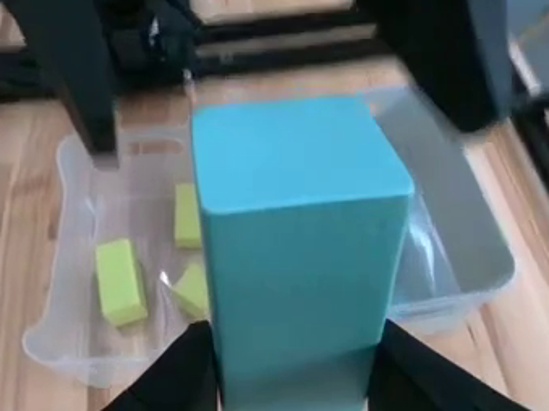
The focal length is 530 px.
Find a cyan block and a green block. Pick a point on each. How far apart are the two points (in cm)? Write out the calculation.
Cyan block: at (303, 182), depth ~ 7.5 cm
Green block: at (120, 285), depth ~ 40.8 cm
Gap in the image plane ~ 10.6 cm
Depth gap = 40.8 - 7.5 = 33.3 cm
Total distance = sqrt(gap in the image plane**2 + depth gap**2) = sqrt(10.6**2 + 33.3**2) = 34.9 cm
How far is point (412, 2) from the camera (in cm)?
10.9
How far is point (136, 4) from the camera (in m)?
0.519
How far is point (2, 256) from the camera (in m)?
0.472
